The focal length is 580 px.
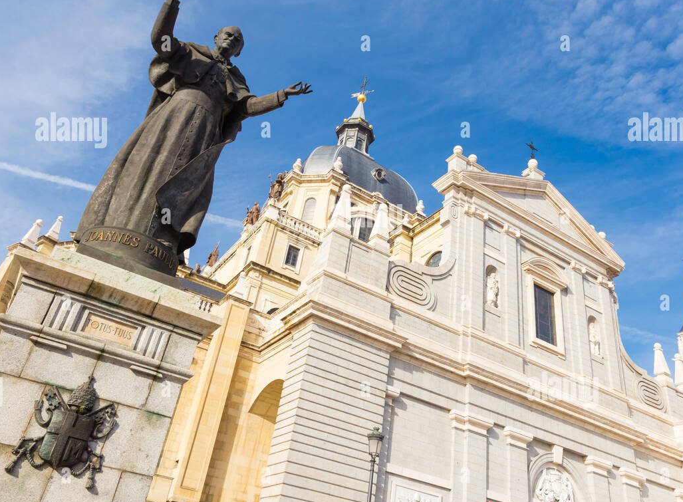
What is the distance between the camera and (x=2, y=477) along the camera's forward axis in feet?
13.2

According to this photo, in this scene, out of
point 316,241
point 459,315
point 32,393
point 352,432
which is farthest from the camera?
point 316,241

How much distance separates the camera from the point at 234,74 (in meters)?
6.58

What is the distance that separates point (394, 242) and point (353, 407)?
12843 mm

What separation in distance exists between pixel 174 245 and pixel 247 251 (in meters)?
26.7

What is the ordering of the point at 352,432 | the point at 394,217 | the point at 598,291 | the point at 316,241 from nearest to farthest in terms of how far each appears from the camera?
the point at 352,432 < the point at 598,291 < the point at 316,241 < the point at 394,217

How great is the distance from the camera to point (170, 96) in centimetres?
628

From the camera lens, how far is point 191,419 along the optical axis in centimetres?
1604

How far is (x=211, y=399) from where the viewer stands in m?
16.5

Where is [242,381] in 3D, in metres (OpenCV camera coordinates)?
(-3.00, 3.96, 17.78)

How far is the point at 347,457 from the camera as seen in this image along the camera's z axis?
14.3 m

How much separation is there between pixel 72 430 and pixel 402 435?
12566 millimetres

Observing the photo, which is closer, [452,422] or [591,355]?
[452,422]

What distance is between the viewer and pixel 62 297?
464cm

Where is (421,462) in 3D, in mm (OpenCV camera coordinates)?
(2208, 5783, 15793)

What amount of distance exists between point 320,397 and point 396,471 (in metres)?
2.96

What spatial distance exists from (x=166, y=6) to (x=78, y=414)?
3.75 metres

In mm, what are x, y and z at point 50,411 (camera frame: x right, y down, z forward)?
(-2094, 1157, 4285)

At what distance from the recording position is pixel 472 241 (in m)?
20.8

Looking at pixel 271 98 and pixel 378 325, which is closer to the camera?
pixel 271 98

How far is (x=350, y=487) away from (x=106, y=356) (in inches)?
424

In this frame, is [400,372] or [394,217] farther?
[394,217]
